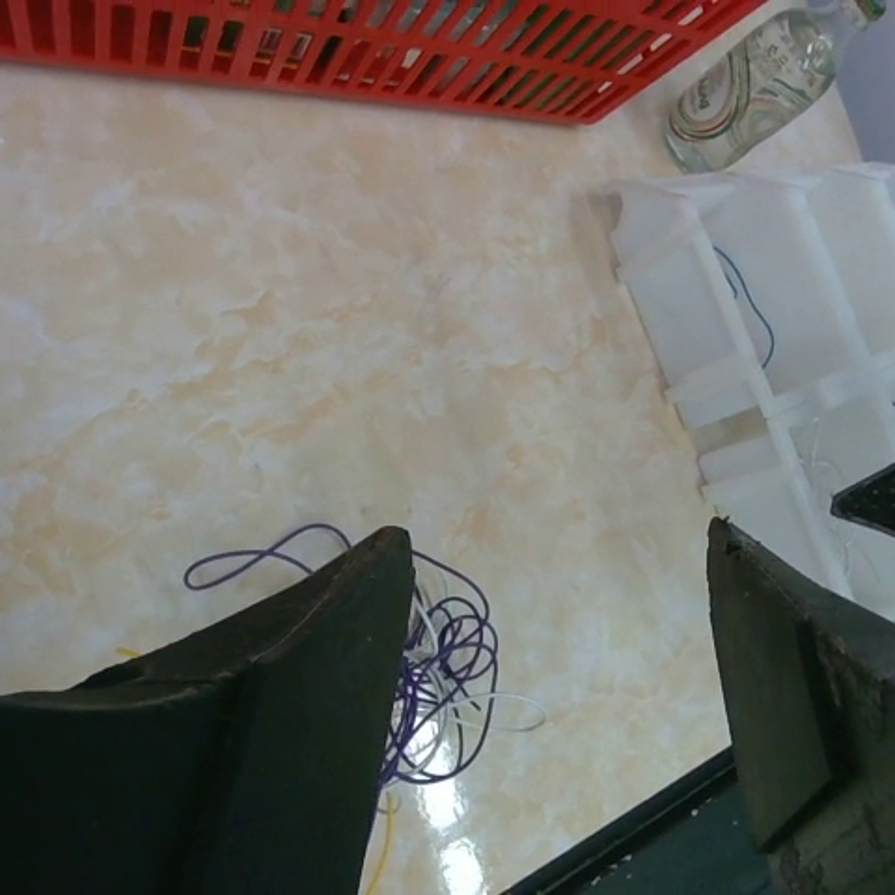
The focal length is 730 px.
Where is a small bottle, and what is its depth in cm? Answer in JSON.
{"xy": [780, 69], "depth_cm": 48.0}
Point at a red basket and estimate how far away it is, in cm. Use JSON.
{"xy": [565, 60], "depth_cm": 41.9}
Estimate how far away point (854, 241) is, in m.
0.595
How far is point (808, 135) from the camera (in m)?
0.698
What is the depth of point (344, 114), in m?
0.410
